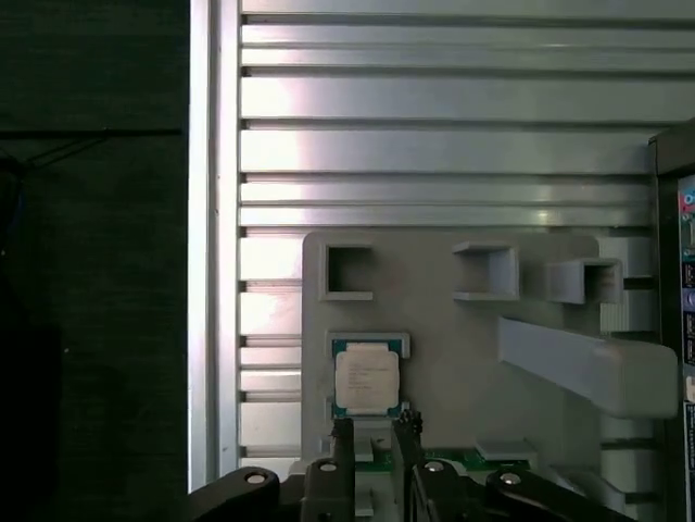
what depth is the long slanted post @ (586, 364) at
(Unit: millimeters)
194 mm

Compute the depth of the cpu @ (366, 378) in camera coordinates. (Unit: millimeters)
292 mm

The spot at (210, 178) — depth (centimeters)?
31.5 cm

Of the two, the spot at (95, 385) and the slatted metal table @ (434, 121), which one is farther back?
the spot at (95, 385)

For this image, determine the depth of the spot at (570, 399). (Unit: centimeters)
31.1 cm

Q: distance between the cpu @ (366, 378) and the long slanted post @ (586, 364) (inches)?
5.5 in

